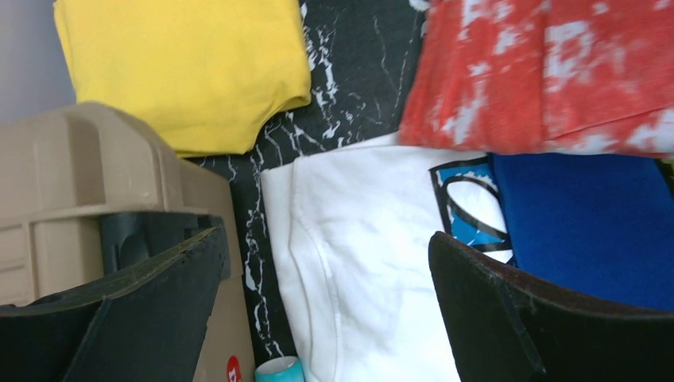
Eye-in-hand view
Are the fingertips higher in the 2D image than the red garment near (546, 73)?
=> No.
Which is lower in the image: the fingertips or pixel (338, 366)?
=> Pixel (338, 366) is lower in the image.
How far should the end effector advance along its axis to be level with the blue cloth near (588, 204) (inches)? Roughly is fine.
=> Around 4 in to go.
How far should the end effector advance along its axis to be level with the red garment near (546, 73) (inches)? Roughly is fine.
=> Around 5 in to go.
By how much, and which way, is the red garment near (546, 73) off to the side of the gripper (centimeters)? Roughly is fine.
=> Probably 15 cm to the right.
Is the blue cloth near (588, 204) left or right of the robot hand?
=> Confirmed: right.
